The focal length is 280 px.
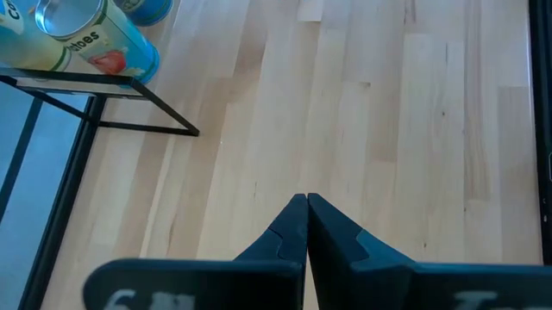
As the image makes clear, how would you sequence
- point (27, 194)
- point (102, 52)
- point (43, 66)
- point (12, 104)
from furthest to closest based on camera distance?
point (12, 104) > point (27, 194) > point (43, 66) > point (102, 52)

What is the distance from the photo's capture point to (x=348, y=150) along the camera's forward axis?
432 mm

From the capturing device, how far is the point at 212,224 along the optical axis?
436mm

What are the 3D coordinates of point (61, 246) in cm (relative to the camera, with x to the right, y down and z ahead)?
(-36.4, 15.0, 46.4)

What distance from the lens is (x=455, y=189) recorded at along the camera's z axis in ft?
1.298

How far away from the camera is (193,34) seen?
20.95 inches

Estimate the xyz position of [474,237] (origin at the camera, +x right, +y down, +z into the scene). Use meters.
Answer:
(0.268, 0.108, 0.377)

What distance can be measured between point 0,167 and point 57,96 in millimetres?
1704

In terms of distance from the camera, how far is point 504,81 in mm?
425

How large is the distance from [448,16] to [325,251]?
544 mm

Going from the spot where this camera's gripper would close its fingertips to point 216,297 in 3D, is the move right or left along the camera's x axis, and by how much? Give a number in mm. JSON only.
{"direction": "left", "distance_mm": 18}

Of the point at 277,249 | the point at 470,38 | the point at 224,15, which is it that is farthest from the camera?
the point at 224,15

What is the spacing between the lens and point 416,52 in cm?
45.7

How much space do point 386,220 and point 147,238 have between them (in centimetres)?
37.2

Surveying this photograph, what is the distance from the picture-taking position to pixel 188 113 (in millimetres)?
491

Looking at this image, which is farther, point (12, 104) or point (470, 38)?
point (12, 104)

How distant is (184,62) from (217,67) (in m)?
0.069

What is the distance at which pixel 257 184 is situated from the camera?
441 millimetres

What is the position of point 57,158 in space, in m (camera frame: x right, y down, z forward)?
(-1.202, 0.001, 1.502)

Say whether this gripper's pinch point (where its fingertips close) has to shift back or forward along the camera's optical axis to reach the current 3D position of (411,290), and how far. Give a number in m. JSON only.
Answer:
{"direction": "back", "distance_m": 0.074}

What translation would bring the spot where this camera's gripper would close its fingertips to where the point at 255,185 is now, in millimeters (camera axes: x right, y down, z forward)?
(-46, 25, 331)

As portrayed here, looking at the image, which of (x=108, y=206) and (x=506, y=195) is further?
(x=108, y=206)

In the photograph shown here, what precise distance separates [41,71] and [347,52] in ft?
1.424

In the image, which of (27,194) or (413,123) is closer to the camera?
(413,123)

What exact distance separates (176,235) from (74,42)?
29.5cm

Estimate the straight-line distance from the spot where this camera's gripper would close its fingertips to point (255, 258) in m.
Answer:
0.053

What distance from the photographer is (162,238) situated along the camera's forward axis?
44.3 cm
